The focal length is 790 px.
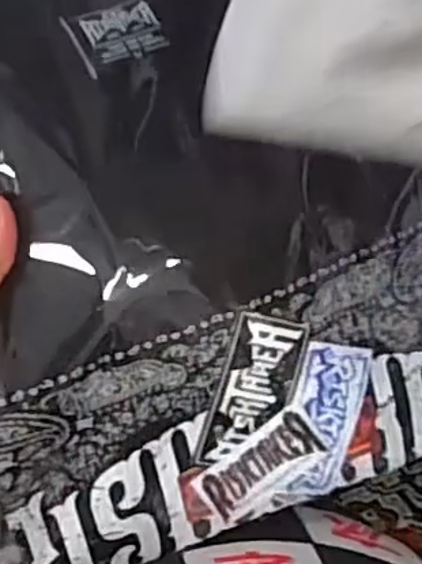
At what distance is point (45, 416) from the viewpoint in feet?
0.91

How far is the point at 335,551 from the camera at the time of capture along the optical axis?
0.34 meters

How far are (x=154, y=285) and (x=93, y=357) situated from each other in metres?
0.03

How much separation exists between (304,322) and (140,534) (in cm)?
10.5

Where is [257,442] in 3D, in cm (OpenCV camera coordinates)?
(1.8, 6.3, 31.5)

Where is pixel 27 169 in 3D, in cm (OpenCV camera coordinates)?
(-6.5, -4.0, 27.7)

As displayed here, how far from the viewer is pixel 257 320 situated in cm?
30.3

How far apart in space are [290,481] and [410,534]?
4.45 inches

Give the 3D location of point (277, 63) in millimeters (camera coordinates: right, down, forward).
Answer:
(15, -49, 178)

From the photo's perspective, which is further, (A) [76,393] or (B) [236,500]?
(B) [236,500]

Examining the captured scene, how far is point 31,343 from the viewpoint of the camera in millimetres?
277

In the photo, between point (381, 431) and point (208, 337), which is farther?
point (381, 431)

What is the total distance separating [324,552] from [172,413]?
0.09 m

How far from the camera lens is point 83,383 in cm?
28.2

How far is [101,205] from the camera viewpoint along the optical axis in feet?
0.92

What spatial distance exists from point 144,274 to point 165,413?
5.4 cm

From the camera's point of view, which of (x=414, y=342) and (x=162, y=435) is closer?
(x=162, y=435)

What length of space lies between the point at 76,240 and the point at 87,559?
0.13 meters

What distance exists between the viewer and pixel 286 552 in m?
0.33

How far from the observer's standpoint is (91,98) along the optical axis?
0.941 feet

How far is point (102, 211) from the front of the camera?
0.28 metres
